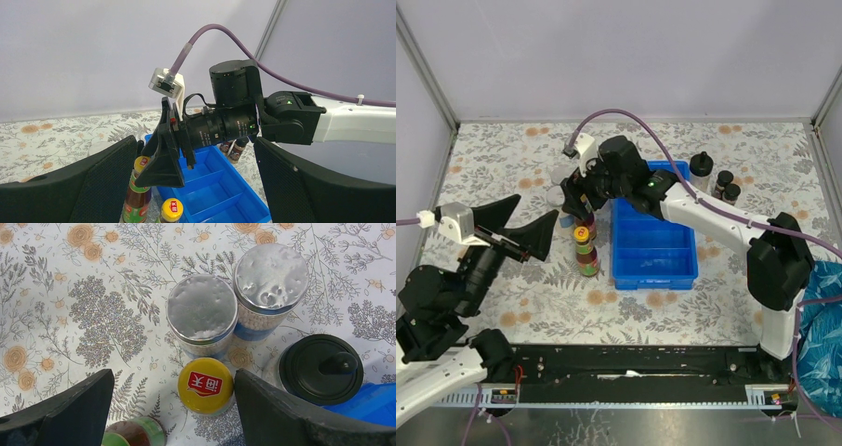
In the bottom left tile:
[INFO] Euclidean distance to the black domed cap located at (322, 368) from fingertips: 13.5 cm
